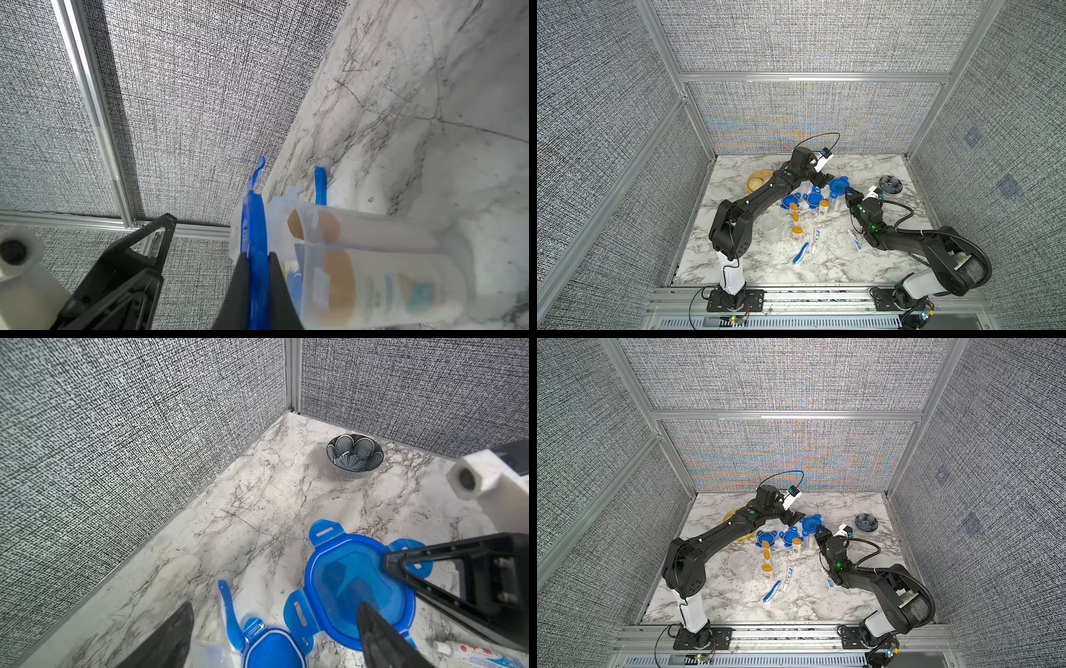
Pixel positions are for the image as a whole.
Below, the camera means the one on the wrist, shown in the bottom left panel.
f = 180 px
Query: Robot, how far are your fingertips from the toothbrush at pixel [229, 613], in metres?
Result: That's about 0.223 m.
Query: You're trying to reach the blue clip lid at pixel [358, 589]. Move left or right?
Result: Confirmed: right.
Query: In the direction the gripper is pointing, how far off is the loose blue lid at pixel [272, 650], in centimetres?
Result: About 8.4 cm.
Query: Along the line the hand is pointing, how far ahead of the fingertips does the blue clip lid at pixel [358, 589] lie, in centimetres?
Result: Something like 4.4 cm.
